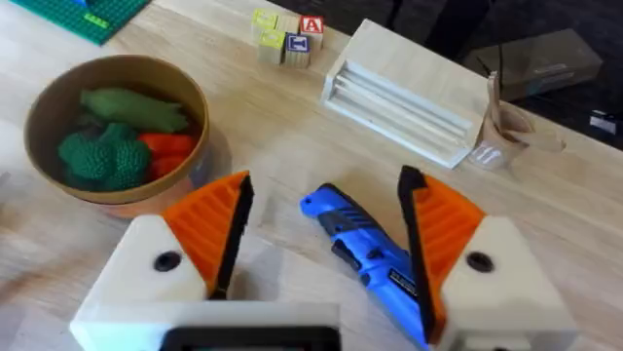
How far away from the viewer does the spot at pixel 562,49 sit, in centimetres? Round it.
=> 163 centimetres
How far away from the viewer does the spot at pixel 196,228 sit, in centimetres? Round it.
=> 14 centimetres
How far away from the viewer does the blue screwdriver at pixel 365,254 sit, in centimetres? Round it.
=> 34 centimetres
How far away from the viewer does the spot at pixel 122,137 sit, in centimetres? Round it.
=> 31 centimetres
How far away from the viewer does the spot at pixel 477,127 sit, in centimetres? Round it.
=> 43 centimetres
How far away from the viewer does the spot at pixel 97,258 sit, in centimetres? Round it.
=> 35 centimetres
